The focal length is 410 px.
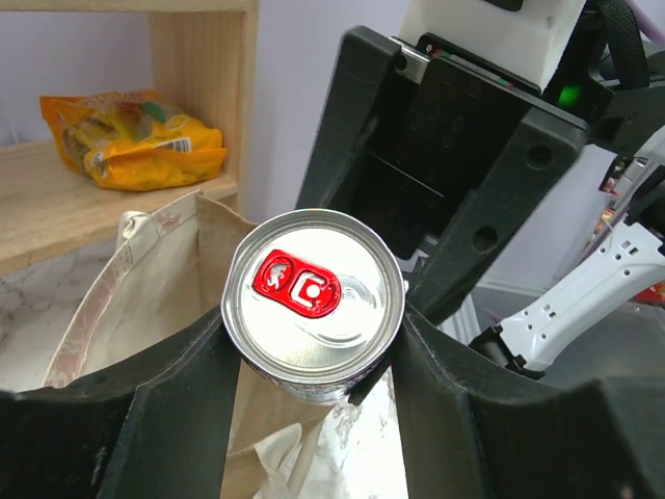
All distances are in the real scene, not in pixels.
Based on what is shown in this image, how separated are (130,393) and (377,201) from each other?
0.496 ft

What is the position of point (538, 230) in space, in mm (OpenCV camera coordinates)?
(391, -47, 777)

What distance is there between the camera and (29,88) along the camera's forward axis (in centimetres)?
63.5

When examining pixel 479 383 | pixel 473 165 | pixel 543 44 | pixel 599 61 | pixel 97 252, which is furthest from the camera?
pixel 97 252

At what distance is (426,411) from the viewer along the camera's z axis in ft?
0.292

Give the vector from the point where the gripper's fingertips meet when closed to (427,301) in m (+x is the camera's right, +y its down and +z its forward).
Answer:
(0.041, -0.001, 0.005)

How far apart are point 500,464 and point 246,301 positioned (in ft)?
0.259

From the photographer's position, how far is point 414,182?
0.180 metres

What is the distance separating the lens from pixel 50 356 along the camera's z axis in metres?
0.526

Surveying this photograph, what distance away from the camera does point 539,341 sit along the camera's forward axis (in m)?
0.477

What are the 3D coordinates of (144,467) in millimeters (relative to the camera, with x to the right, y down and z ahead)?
(-32, 36, 69)

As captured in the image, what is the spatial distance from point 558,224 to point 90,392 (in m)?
0.851

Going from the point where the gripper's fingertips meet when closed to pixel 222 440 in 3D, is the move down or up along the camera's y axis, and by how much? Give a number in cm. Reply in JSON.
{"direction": "down", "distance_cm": 3.4}

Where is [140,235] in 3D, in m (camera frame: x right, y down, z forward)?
(-0.178, -0.017, 0.370)

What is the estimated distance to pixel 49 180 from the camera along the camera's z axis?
45.3 centimetres

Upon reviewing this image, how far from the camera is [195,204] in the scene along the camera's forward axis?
419mm

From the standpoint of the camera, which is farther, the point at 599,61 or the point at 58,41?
the point at 58,41

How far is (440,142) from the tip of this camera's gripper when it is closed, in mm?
81

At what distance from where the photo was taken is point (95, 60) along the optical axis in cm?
62.3

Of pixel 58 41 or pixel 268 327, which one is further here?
pixel 58 41

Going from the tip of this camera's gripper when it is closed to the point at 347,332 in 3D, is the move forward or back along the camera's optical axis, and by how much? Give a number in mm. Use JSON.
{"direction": "back", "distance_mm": 35}

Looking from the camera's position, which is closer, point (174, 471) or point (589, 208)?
point (174, 471)

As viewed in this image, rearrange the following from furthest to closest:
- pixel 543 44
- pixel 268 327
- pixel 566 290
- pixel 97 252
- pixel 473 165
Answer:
pixel 97 252, pixel 566 290, pixel 473 165, pixel 543 44, pixel 268 327

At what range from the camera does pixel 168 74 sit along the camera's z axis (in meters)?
0.530

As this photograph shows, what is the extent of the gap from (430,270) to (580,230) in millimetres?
772

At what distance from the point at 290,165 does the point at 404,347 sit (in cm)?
64.6

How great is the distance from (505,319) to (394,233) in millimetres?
372
